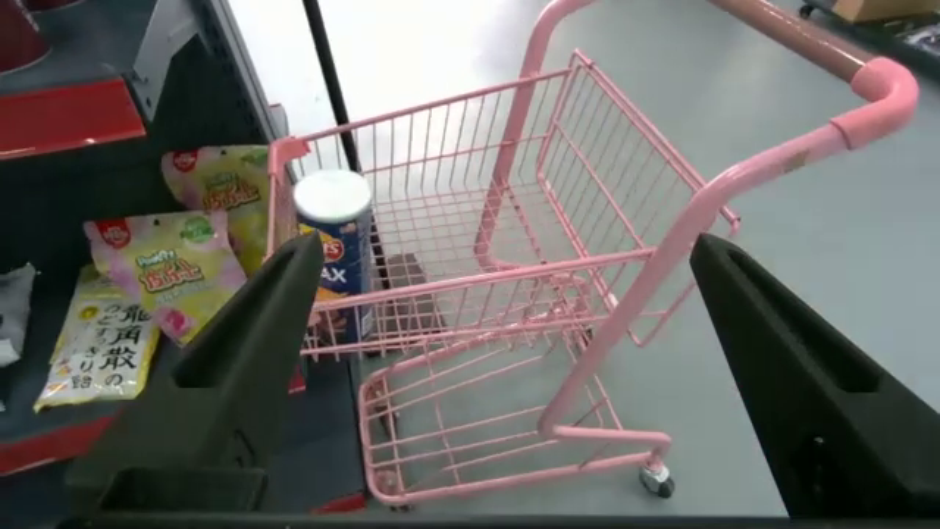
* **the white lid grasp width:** 0.066 m
